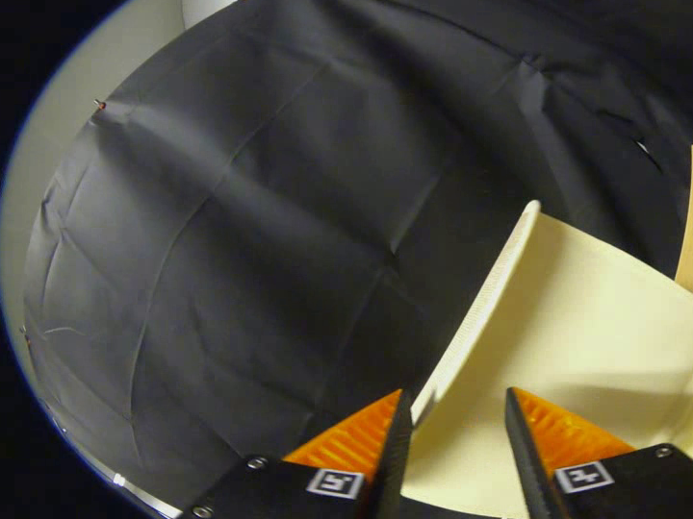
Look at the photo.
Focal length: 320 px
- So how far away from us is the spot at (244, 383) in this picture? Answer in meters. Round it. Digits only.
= 0.58
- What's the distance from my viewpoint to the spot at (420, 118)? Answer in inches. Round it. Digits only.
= 24
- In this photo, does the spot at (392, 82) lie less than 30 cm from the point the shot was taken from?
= Nope.
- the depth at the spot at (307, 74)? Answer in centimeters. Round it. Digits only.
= 64
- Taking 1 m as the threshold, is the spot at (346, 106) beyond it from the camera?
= Nope.
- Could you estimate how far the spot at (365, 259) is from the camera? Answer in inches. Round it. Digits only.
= 24
